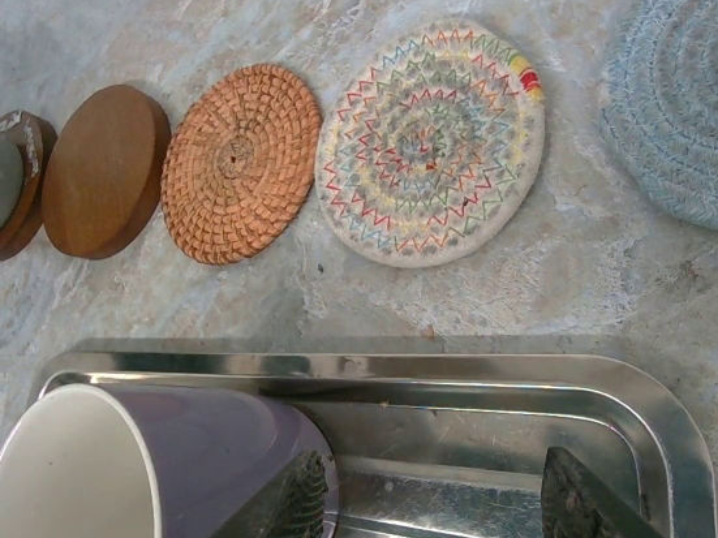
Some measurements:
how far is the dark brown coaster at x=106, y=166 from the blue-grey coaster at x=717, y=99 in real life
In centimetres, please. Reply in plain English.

Estimated: 31.6 centimetres.

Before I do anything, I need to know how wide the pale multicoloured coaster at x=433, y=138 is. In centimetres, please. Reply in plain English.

Probably around 10.0 centimetres.

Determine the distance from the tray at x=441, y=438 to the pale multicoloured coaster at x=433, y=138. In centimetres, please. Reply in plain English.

I'd say 11.9 centimetres.

